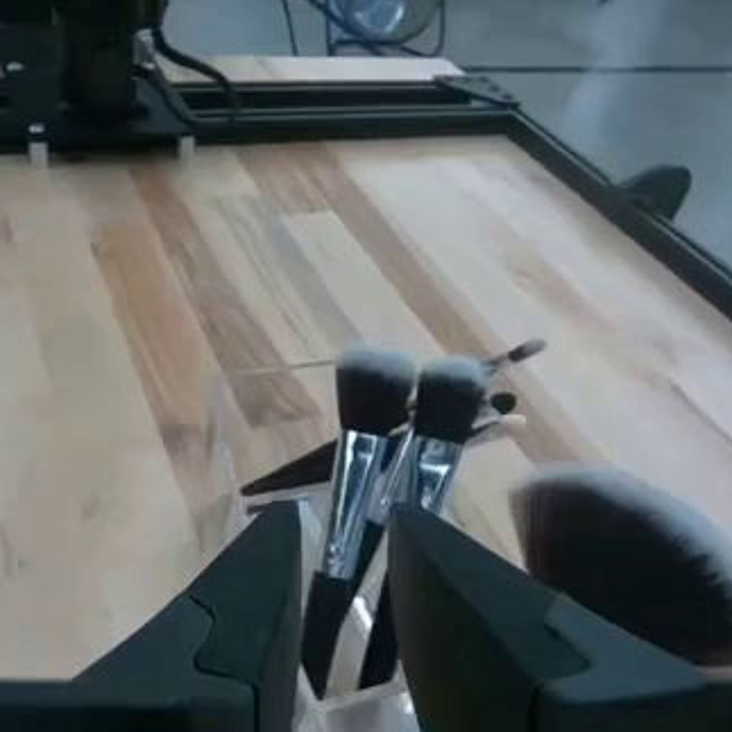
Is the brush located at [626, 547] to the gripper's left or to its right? right
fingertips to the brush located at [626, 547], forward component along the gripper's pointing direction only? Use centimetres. 5.3 cm
